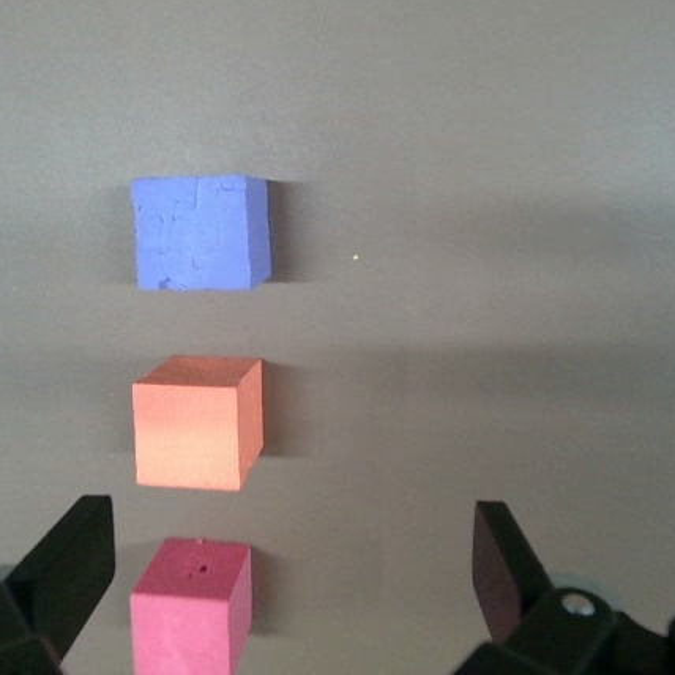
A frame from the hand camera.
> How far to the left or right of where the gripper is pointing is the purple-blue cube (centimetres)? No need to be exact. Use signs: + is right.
-6
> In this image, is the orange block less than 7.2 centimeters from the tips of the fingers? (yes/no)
no
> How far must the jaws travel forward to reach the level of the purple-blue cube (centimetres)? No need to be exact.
16
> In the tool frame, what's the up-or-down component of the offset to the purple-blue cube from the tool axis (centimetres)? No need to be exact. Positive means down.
-9
